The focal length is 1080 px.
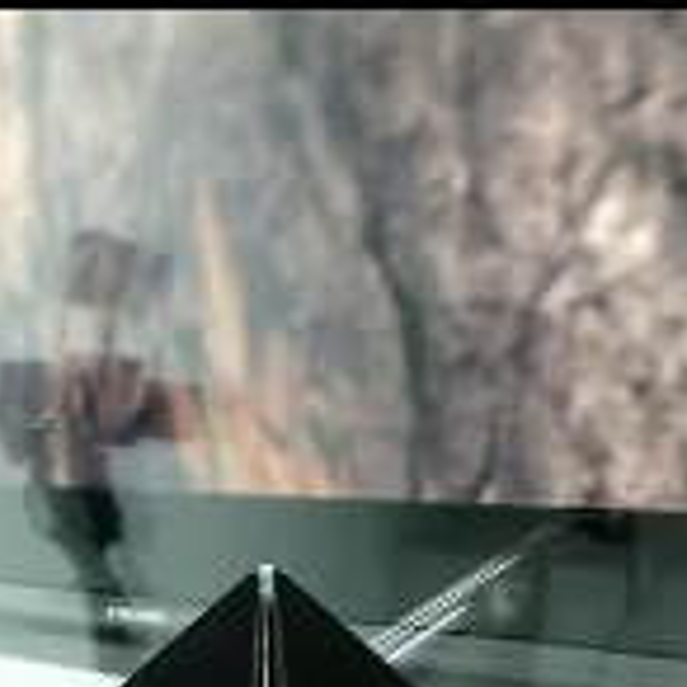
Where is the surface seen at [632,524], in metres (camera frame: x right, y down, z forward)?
(0.085, 0.054, 0.322)

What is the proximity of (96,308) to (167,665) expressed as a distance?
30.5 cm

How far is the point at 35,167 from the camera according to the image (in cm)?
42.6

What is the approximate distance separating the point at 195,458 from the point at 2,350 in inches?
4.18

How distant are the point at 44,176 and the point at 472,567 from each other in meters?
0.224

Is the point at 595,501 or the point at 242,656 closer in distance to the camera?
the point at 242,656

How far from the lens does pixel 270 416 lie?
380 millimetres

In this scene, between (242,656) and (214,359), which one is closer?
(242,656)

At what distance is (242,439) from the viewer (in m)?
0.388

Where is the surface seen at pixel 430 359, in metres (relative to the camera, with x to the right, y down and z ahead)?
(0.028, 0.005, 0.349)

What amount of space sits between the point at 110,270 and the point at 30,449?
0.088 meters

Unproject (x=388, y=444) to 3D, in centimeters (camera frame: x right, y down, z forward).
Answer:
(1.5, 3.3, 35.8)

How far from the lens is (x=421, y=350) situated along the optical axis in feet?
1.151

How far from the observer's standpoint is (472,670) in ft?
1.146

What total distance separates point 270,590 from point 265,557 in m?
0.236

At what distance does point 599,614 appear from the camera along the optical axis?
32.7cm

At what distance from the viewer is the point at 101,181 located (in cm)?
40.9

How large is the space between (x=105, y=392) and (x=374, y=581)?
132mm

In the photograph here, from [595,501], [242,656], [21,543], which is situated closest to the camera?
[242,656]

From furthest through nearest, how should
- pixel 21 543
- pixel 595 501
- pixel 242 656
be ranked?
pixel 21 543, pixel 595 501, pixel 242 656

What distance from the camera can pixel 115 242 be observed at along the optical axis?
1.339 ft

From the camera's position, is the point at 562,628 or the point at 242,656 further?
the point at 562,628

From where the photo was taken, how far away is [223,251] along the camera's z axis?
38.4cm
